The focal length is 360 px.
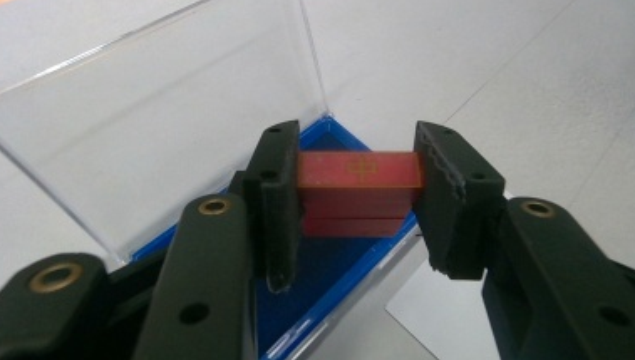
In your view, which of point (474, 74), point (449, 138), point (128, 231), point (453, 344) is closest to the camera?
point (449, 138)

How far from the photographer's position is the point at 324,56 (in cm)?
27.1

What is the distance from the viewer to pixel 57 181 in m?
0.153

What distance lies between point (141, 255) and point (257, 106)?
101 mm

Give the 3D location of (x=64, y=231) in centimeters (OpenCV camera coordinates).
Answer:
(-13.1, 2.7, 19.2)

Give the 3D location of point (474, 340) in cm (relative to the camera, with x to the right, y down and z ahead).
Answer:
(7.6, 7.8, 17.1)

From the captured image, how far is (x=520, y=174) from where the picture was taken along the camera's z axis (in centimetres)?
22.4

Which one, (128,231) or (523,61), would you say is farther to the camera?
(523,61)

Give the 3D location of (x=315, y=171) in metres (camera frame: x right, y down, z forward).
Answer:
(0.000, -0.002, 0.101)

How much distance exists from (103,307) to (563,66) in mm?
339

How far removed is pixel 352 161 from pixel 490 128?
17.9 centimetres

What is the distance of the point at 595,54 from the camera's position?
0.291m

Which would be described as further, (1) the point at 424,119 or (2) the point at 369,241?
(1) the point at 424,119

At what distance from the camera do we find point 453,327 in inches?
6.85

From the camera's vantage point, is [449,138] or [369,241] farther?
[369,241]

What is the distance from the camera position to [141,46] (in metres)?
0.145

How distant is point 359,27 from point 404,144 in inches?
4.62

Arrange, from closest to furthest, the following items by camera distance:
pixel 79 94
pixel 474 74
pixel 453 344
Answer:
pixel 79 94 → pixel 453 344 → pixel 474 74

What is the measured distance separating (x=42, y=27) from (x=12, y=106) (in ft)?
0.649

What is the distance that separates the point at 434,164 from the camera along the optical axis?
93 mm

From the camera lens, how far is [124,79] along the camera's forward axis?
5.94 inches

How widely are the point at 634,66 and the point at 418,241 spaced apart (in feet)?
0.842

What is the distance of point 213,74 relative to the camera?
0.183 m
